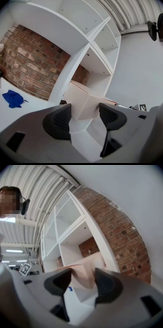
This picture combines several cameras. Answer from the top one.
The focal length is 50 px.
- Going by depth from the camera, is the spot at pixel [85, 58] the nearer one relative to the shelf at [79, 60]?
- No.
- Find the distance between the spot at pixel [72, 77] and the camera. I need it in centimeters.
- Approximately 49.6 centimeters.
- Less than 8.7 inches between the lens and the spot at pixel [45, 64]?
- No.
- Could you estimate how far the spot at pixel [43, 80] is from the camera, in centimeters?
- Approximately 35.7 centimeters.
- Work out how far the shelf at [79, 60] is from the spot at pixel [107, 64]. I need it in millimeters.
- Approximately 187 millimeters.
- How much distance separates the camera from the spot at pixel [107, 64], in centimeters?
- Approximately 26.0 centimeters.
